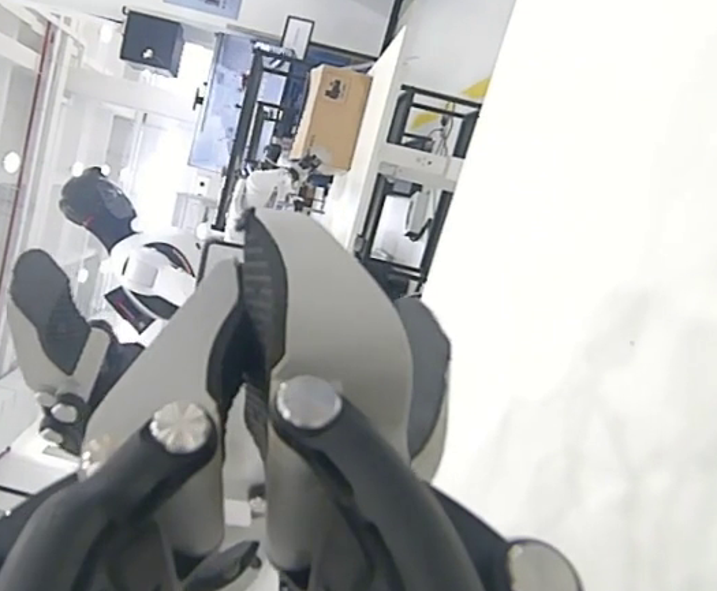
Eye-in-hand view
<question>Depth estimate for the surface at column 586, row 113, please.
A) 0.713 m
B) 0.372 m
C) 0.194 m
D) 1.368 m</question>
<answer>B)</answer>
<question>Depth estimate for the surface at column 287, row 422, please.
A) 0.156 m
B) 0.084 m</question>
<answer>B)</answer>
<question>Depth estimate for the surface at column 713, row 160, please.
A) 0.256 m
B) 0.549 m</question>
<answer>A)</answer>
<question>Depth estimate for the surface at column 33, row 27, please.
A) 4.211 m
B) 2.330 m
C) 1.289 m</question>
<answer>A)</answer>
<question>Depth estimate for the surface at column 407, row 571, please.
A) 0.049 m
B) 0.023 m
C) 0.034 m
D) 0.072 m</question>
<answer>D)</answer>
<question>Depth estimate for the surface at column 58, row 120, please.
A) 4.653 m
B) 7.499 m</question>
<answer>A)</answer>
